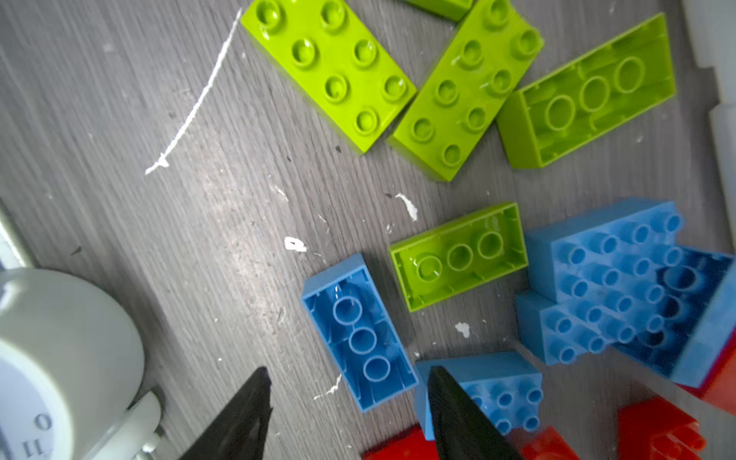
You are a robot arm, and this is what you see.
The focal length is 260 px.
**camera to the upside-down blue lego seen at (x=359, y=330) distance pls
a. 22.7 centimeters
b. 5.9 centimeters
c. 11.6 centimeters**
c.

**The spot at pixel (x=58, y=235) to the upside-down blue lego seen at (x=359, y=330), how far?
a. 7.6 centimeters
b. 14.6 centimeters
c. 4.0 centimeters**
b.

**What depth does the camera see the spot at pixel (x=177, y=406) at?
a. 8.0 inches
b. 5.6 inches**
b.

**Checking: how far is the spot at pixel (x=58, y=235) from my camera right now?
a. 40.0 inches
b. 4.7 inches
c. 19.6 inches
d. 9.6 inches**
b.

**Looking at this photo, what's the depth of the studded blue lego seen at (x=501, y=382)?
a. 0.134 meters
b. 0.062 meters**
a.

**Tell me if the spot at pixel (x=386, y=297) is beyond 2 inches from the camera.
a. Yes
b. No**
a.

